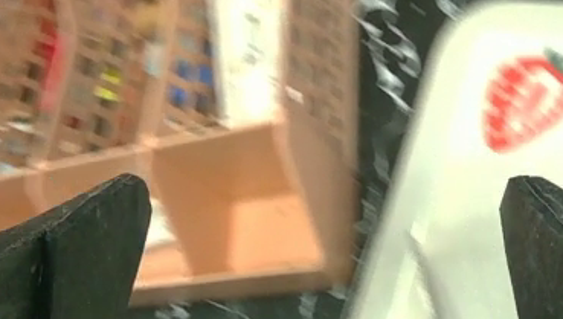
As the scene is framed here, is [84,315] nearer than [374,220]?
Yes

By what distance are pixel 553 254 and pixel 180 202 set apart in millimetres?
286

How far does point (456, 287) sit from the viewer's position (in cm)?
33.7

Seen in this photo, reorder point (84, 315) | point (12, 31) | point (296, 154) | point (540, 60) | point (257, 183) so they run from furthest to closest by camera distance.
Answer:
point (12, 31)
point (257, 183)
point (540, 60)
point (296, 154)
point (84, 315)

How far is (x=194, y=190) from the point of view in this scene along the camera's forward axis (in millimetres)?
389

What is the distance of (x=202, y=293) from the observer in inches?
15.77

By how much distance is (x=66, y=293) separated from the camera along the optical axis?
112 mm

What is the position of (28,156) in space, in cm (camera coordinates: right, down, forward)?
(-18.9, -0.3, 52.6)

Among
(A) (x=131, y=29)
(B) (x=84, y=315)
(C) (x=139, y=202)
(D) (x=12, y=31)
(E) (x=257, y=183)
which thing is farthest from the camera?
(D) (x=12, y=31)

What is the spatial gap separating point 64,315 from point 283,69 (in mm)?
243

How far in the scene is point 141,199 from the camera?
15.3cm

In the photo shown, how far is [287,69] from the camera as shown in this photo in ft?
1.135

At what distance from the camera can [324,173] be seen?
0.355 metres

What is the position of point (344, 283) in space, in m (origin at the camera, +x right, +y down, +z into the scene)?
(0.036, 0.068, 0.371)

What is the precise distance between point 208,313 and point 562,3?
28.0 cm

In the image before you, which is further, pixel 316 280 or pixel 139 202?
pixel 316 280

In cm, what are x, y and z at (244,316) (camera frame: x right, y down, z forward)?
(-2.0, 9.1, 39.8)

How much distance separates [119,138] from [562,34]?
0.293 m

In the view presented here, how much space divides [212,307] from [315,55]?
16.3 cm

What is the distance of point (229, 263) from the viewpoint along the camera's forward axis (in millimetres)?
408

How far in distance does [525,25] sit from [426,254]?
0.145 meters

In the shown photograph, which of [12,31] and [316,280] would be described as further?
[12,31]

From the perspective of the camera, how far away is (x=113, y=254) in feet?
0.441
